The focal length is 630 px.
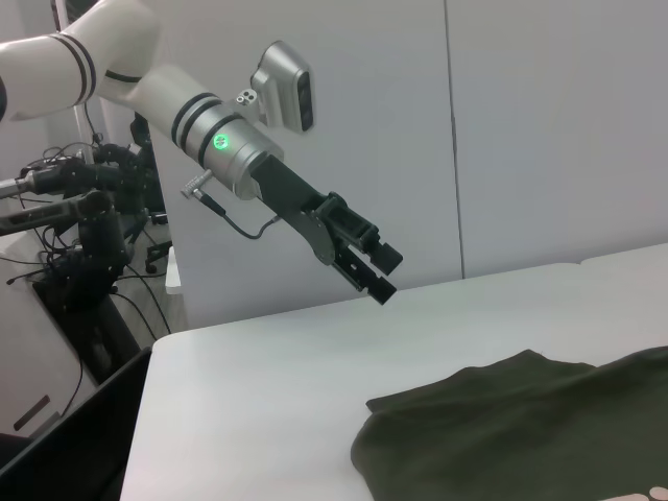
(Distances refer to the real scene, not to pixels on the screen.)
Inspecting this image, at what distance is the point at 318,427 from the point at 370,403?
55 mm

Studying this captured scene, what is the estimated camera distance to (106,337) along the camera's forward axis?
5.420 ft

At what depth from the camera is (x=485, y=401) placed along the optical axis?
545mm

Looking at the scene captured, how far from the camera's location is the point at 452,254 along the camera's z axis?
913 millimetres

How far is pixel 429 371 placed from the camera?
63.8 cm

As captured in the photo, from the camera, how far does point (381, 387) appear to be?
616 millimetres

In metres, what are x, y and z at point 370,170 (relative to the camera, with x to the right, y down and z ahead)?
(0.040, -0.112, 0.859)

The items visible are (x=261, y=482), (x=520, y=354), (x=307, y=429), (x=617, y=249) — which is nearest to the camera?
(x=261, y=482)

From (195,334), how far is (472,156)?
0.445 metres

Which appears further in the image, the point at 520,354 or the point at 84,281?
the point at 84,281

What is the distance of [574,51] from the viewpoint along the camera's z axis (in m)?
0.869

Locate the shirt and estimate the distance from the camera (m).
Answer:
(521, 438), 0.492 m

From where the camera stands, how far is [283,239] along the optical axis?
0.853 metres

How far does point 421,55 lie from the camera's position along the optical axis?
2.719 ft

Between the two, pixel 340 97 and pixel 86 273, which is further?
pixel 86 273

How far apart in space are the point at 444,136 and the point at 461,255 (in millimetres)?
174

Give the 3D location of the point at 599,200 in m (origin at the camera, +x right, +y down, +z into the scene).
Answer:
(0.378, -0.076, 0.931)

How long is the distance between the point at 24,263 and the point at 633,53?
1.433 meters
